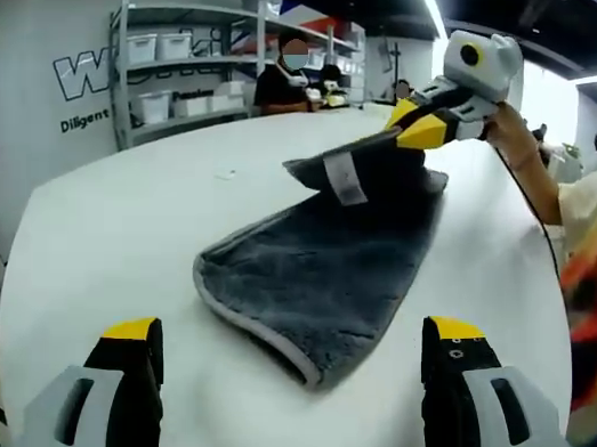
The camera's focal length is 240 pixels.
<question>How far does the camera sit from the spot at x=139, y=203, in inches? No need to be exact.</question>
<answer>13 in</answer>
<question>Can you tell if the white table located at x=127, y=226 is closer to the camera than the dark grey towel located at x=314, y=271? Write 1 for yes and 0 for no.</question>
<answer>0</answer>
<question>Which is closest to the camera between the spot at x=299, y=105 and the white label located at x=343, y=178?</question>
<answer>the white label located at x=343, y=178</answer>
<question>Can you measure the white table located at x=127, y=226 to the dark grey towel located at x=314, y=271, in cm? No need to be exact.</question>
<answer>27 cm</answer>
